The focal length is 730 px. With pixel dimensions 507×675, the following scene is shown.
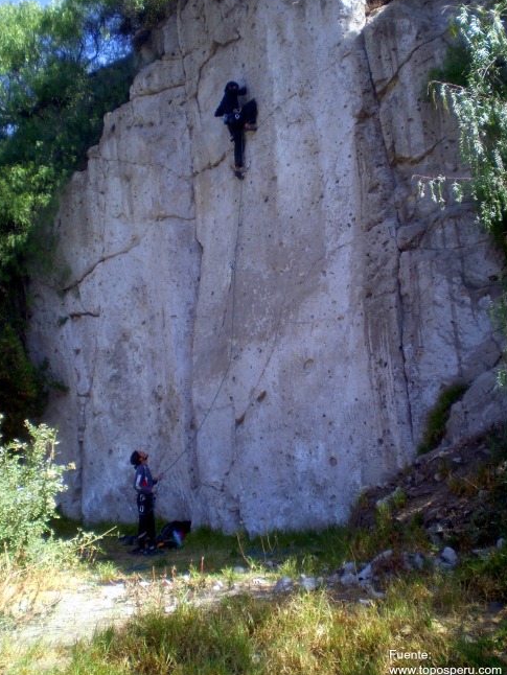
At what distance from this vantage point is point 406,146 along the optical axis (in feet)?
27.4

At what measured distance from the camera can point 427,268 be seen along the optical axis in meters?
7.83

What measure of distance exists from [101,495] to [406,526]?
22.4 ft

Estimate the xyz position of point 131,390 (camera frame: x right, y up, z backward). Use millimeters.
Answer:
(-1956, -844, -11695)

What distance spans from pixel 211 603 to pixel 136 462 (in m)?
4.31

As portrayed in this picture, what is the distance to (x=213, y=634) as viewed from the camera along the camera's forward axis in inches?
182

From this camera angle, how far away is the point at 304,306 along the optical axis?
8.96m

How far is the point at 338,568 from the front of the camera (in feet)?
19.7

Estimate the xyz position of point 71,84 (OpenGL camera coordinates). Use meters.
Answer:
(-3.52, 4.91, -14.12)

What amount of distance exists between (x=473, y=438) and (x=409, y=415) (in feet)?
3.69

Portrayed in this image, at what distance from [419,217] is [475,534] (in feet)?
12.5

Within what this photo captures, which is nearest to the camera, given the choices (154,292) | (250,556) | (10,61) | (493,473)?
(493,473)

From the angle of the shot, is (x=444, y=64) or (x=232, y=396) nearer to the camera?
(x=444, y=64)

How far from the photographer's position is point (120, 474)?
1167 centimetres

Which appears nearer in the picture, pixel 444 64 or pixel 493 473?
pixel 493 473

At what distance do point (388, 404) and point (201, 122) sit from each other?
5709 mm

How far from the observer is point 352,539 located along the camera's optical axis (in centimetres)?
665

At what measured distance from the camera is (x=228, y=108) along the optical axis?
1003 centimetres

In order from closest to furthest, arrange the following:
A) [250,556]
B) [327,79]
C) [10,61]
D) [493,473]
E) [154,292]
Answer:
[493,473]
[250,556]
[327,79]
[154,292]
[10,61]

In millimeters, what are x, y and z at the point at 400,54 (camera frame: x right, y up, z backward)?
(1713, 3286, -8470)

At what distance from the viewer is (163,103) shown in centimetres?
1191

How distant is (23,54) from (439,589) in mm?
13281

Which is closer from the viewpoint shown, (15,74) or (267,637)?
(267,637)
